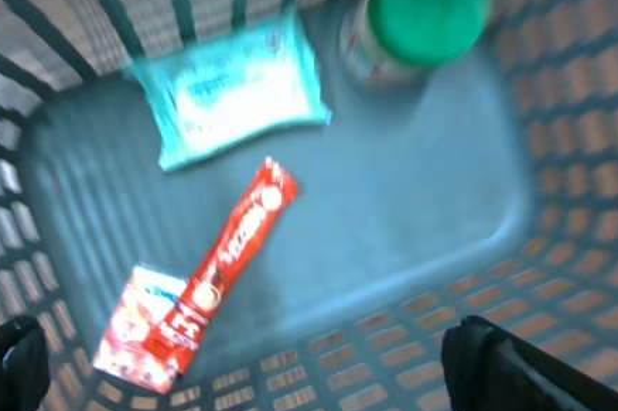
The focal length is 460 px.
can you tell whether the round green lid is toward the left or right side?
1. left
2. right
2
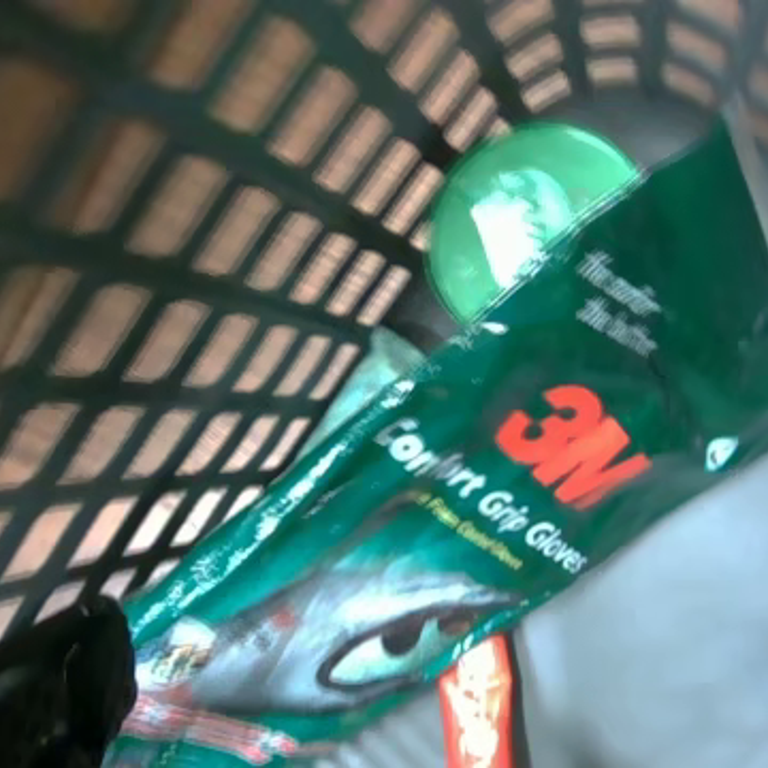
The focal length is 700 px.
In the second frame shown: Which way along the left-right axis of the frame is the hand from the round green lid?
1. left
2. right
1
